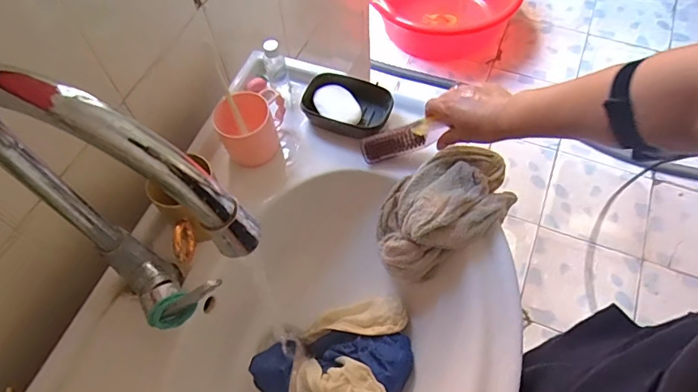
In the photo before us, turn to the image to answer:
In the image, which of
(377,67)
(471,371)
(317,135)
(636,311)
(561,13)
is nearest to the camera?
(471,371)

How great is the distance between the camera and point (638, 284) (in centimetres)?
141.6

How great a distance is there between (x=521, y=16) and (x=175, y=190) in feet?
6.702

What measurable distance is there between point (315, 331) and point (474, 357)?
0.718 feet

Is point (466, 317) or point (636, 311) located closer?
point (466, 317)

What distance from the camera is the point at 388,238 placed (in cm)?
66.9

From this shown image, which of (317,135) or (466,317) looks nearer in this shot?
(466,317)

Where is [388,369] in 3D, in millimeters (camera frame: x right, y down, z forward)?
(49, 211, 587)

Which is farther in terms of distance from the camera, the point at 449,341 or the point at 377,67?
the point at 377,67

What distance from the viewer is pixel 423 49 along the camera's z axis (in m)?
1.882

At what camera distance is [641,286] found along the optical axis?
4.651ft

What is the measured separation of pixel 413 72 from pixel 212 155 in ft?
4.119

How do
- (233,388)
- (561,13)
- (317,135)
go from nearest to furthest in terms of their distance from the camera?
1. (233,388)
2. (317,135)
3. (561,13)

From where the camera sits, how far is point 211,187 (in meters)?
0.286

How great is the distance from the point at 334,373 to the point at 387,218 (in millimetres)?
219

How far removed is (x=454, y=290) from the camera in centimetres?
63.0

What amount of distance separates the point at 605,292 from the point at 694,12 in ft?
4.736

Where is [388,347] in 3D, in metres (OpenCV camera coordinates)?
(0.050, 0.192, 0.609)

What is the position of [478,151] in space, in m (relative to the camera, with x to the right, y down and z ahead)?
(0.177, -0.060, 0.658)

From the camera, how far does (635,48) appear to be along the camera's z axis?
6.353 feet

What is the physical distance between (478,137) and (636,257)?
113.1cm

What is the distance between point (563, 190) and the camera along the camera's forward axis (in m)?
1.553

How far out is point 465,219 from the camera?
60.6cm
